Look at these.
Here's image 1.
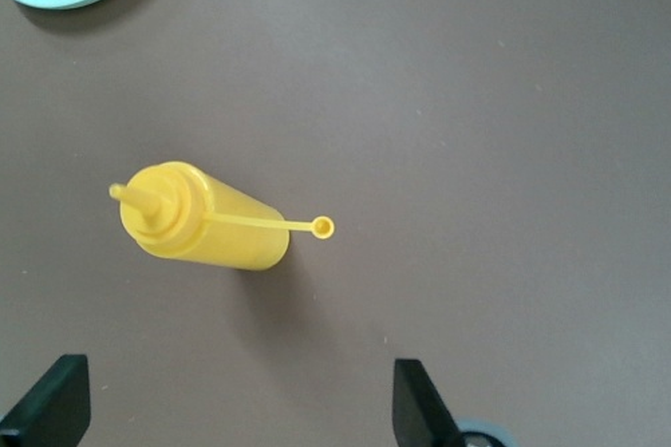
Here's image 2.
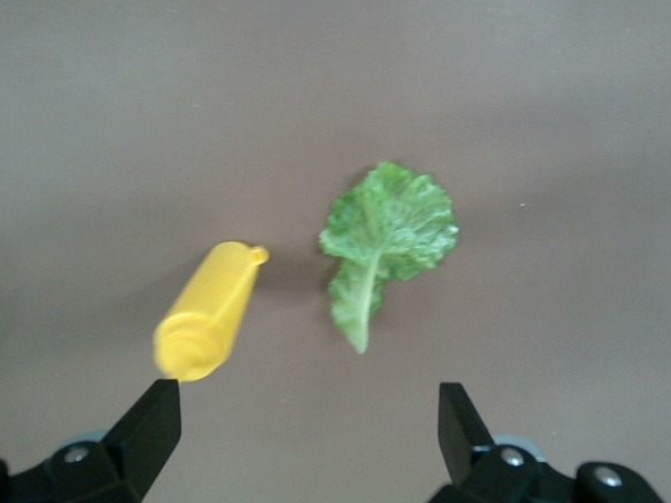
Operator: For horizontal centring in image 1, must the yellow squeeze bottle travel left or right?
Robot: Right
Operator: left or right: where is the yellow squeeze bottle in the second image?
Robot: Left
